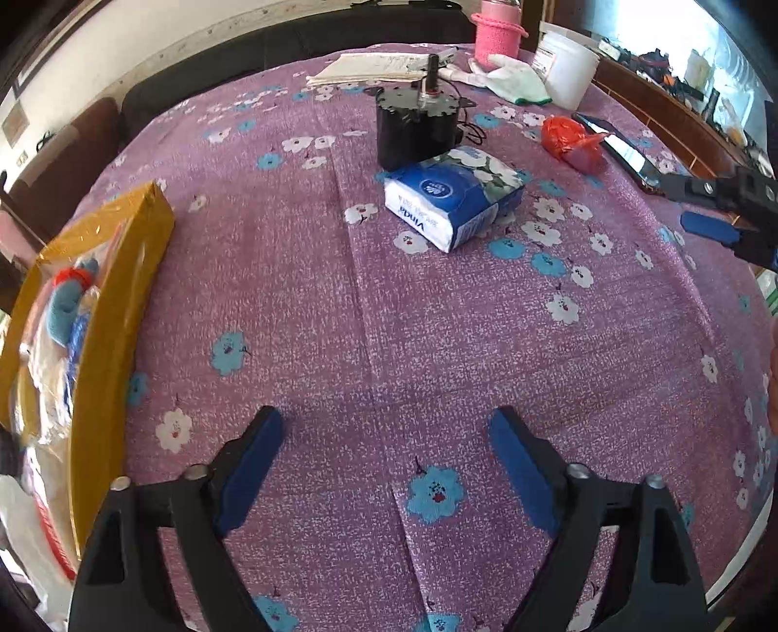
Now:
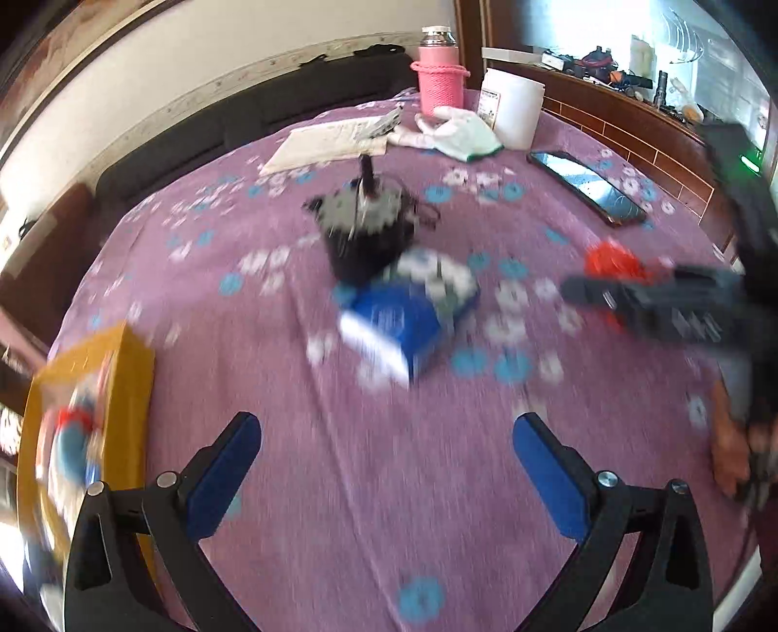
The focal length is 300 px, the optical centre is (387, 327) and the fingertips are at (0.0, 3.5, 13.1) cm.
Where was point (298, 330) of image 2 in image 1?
[337, 198]
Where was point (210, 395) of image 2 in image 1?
[231, 251]
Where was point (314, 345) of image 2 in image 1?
[353, 211]
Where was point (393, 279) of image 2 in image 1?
[443, 161]
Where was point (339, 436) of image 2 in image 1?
[368, 289]
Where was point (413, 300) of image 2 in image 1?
[462, 178]
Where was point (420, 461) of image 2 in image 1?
[452, 326]
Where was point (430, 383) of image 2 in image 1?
[468, 258]
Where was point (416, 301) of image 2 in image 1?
[466, 179]
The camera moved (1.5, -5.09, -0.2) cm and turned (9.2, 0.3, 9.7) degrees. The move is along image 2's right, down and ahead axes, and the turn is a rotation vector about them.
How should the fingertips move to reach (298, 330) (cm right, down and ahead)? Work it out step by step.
Same point in image 1: (337, 198)
Lens distortion: too large to triangulate
Depth by eye: about 19.7 cm
Right of the camera: about -6.0 cm
Down from the camera: about 0.2 cm
Offset = (right, down, depth) - fingertips = (-6.0, 0.2, 19.7) - (0.0, 3.5, 13.1) = (-6.0, -3.3, 6.6) cm
Between the fingers? no
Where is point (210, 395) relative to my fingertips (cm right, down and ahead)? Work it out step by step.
Same point in image 1: (231, 251)
Lens distortion: too large to triangulate
Depth by eye: about 17.4 cm
Right of the camera: about -12.1 cm
Down from the camera: about 4.6 cm
Offset = (right, down, depth) - fingertips = (-12.1, 4.6, 17.4) - (0.0, 3.5, 13.1) = (-12.1, 1.1, 4.3) cm
Between the fingers? no
